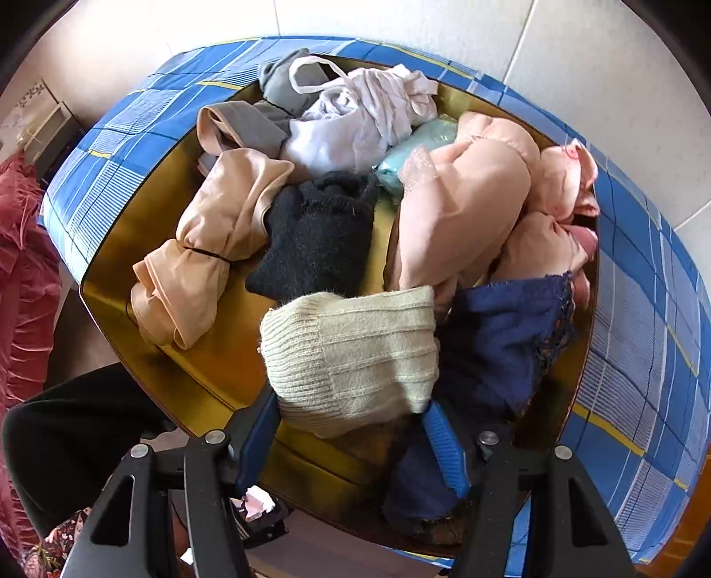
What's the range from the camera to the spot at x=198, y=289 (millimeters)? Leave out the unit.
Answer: 129
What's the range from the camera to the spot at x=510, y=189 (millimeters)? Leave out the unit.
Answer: 100
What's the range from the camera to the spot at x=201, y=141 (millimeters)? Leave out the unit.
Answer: 140
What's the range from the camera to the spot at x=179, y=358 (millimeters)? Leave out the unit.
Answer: 143
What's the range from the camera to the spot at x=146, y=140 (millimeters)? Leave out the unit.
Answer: 211
